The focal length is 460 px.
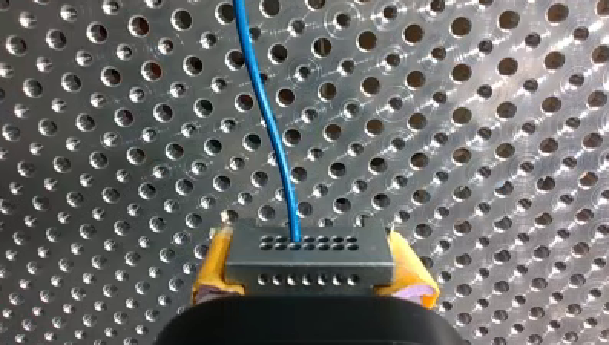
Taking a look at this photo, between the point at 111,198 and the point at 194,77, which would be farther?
the point at 111,198

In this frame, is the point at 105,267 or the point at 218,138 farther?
the point at 105,267

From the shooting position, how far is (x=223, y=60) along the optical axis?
213mm

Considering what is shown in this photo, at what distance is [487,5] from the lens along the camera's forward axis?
7.80 inches

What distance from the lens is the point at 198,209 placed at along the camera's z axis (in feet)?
0.803

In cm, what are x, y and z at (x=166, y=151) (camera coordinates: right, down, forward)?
(-7.0, -1.1, 23.3)

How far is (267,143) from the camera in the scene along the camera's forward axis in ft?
0.748

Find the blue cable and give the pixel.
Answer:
(272, 129)

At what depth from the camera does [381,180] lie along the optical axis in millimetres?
232

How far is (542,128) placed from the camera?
0.218m

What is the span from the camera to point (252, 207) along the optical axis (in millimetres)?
243

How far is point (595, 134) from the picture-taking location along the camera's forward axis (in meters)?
0.220

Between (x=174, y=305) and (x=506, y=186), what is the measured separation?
197mm

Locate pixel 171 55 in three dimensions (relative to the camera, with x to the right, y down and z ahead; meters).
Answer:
(-0.061, -0.054, 0.214)

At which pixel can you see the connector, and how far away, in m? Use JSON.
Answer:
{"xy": [309, 256], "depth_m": 0.104}

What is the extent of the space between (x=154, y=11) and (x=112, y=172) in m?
0.085

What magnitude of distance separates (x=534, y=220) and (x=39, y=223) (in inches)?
10.37

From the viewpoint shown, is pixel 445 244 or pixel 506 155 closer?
pixel 506 155

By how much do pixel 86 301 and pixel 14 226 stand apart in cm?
5.9
